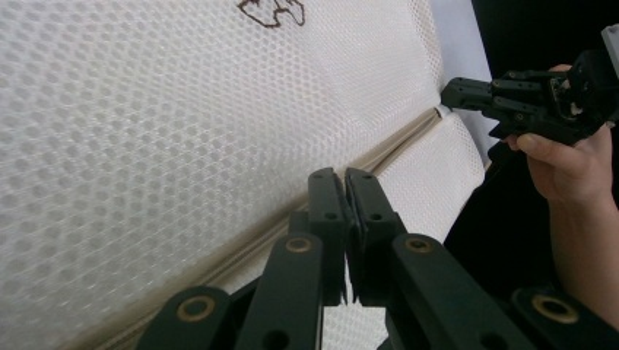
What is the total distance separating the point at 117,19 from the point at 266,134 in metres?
0.066

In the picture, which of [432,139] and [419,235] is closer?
[419,235]

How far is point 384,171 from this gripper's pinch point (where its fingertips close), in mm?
90

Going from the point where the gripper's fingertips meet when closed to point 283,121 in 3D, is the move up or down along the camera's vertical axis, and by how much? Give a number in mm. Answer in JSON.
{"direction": "up", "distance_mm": 32}

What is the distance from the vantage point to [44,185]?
0.286ft

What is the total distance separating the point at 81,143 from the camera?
3.72 inches

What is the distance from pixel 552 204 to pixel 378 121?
0.852 ft

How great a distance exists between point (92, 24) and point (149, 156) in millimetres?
46

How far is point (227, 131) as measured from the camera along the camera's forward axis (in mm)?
125

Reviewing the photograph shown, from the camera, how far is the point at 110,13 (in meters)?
0.105

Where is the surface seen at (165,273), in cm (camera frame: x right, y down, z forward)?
(-3.9, 2.7, 8.6)

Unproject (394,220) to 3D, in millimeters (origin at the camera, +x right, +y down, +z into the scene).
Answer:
(21, 11, 79)

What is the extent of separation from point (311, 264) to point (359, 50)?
17.7 centimetres

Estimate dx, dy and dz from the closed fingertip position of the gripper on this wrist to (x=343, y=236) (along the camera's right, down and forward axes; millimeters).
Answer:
(-1, 8, -32)

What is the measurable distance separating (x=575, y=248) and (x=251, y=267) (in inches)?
15.83

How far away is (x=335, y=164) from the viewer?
0.166 meters

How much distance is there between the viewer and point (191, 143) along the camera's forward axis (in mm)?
114

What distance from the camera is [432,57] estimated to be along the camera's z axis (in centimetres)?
28.7

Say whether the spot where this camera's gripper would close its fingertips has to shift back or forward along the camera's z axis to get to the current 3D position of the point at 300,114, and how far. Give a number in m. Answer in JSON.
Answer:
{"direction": "forward", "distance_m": 0.040}

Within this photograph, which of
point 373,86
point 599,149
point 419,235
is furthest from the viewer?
point 599,149

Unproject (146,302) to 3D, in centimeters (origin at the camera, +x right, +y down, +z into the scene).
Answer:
(-4.3, 3.3, 8.3)

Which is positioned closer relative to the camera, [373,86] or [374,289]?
[374,289]

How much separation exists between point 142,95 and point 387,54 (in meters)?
0.181

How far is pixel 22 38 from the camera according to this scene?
8.9 cm

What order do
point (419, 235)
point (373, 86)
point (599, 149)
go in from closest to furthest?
point (419, 235) → point (373, 86) → point (599, 149)

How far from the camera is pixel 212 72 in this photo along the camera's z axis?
12.8 cm
